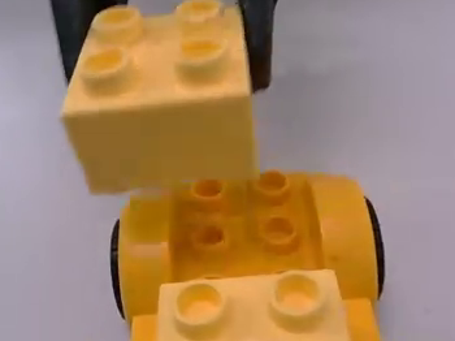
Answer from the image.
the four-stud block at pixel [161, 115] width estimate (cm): 3.2
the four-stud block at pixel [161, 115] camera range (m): 0.086
